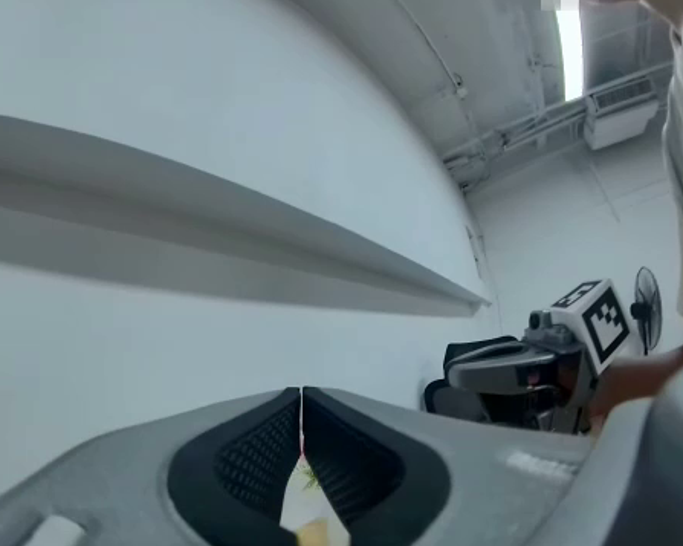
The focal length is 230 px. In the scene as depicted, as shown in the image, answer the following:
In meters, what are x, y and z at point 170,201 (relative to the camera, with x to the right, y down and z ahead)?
(-0.306, -0.134, 0.339)

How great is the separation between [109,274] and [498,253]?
11.636 ft

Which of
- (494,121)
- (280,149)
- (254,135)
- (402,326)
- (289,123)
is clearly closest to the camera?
(254,135)

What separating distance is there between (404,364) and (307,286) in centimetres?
58.8

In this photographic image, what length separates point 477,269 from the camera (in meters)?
2.27

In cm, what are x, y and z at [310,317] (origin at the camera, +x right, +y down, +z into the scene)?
(-8.0, 11.8, 60.2)

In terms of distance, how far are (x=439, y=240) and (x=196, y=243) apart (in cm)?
113.7

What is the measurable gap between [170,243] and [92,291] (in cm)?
16.7

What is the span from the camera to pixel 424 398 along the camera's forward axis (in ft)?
3.35

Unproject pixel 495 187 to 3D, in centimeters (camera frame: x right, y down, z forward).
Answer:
(217.6, -117.1, 289.6)

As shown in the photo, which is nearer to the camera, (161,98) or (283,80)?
(161,98)

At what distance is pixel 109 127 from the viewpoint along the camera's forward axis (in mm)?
182

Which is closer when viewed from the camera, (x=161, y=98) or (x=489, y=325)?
(x=161, y=98)

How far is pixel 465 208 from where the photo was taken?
2756 mm

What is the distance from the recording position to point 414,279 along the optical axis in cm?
107.9

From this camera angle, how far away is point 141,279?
1.025 feet

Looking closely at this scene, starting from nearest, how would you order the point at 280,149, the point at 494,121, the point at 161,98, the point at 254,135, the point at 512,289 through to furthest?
the point at 161,98
the point at 254,135
the point at 280,149
the point at 494,121
the point at 512,289

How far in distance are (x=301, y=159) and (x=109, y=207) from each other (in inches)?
15.90

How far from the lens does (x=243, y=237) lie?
19.69 inches

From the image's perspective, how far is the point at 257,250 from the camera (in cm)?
52.4

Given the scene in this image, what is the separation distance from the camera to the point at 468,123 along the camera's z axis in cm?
207.2

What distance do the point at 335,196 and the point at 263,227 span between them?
18.5cm

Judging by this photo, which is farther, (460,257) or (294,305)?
(460,257)
